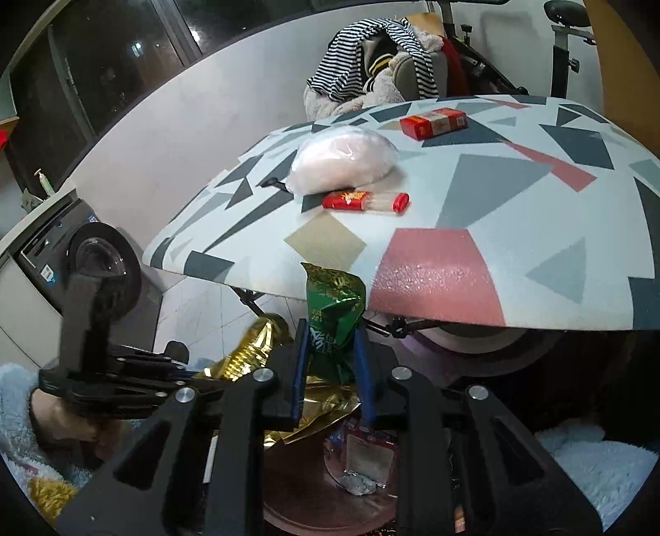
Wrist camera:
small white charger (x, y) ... not in this picture
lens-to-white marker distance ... not found
